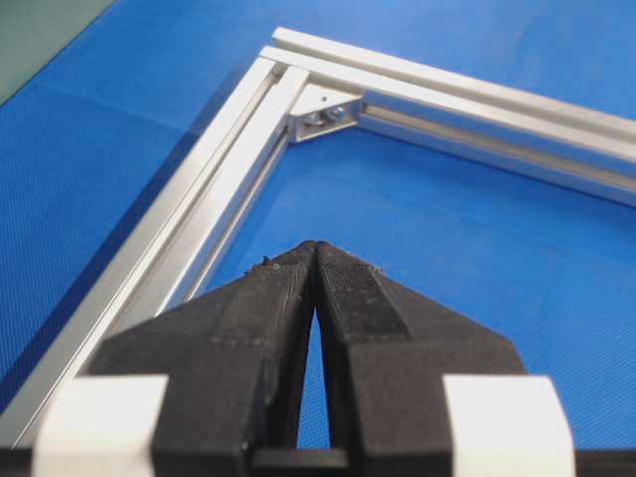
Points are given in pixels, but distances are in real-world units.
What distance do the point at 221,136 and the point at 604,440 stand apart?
0.206 metres

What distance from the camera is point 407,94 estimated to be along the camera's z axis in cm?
31.7

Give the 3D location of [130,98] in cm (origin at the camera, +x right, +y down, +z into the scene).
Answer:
(-9.6, -7.4, 34.6)

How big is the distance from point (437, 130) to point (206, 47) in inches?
5.95

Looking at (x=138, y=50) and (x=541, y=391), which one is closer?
(x=541, y=391)

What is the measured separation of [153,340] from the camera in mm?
76

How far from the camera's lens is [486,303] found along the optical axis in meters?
0.273

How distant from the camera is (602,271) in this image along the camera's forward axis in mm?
288

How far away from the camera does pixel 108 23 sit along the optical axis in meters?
0.391

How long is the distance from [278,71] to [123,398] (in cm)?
29.5

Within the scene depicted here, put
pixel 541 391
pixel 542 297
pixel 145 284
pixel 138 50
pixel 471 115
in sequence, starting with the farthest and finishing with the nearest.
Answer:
pixel 138 50
pixel 471 115
pixel 542 297
pixel 145 284
pixel 541 391

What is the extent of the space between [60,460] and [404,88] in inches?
11.28

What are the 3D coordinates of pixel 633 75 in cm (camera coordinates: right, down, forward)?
(20.1, -9.8, 38.6)

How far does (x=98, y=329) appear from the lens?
22.9cm

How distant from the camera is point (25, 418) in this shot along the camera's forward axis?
0.205 m

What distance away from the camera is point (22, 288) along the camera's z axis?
266 mm

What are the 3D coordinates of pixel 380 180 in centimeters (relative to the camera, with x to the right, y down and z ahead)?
(3.7, -2.7, 31.7)

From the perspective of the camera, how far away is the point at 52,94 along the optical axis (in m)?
0.345

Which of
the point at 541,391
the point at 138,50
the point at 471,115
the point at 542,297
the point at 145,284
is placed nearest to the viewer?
the point at 541,391

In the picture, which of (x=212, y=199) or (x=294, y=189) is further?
(x=294, y=189)

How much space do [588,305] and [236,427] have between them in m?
0.251

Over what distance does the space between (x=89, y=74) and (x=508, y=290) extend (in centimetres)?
25.5
